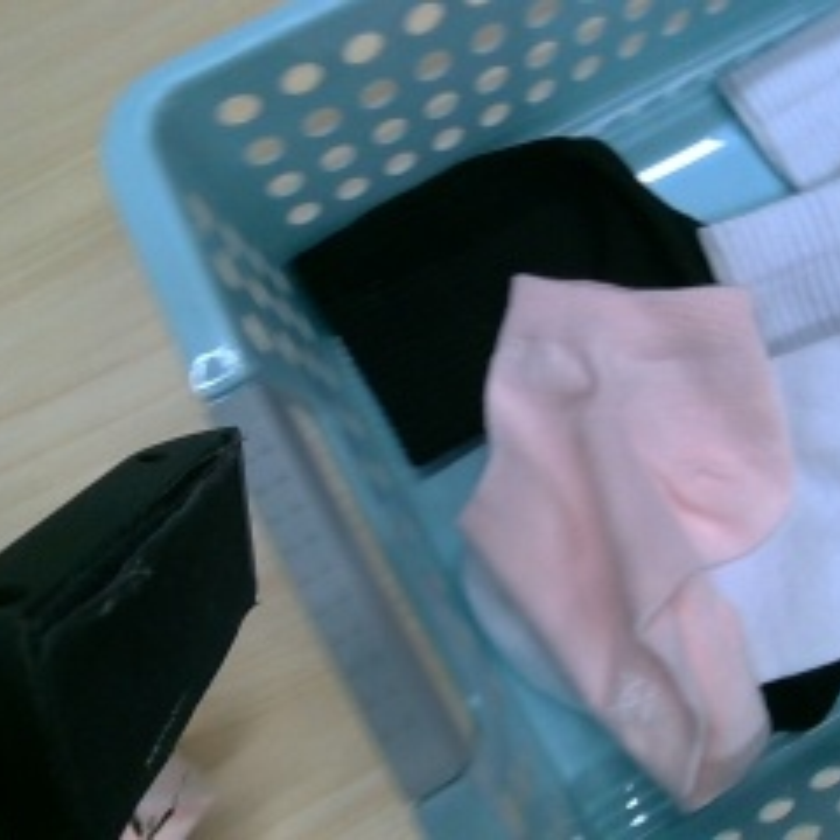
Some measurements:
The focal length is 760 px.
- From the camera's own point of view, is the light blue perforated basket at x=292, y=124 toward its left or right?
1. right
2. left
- 2
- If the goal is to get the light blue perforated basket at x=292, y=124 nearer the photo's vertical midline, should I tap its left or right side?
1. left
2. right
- 1
